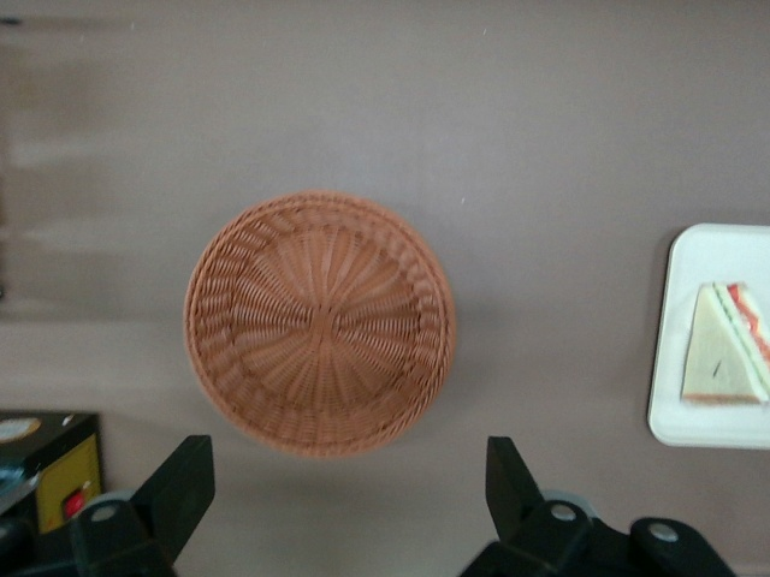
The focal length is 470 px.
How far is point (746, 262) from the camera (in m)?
0.536
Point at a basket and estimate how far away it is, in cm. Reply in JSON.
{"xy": [319, 307], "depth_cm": 53.7}
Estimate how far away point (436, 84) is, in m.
0.515
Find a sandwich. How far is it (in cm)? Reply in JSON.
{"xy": [728, 351], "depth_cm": 55.2}
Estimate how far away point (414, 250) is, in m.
0.491
